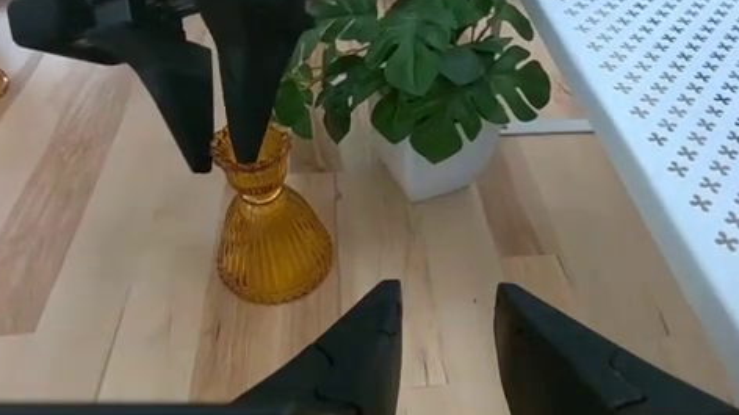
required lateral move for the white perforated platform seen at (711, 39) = right
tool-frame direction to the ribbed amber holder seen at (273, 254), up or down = down
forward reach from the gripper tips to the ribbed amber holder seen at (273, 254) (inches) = 6
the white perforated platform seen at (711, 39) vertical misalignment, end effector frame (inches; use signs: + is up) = 2
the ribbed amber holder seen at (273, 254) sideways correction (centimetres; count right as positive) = -8
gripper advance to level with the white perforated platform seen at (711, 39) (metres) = 0.16
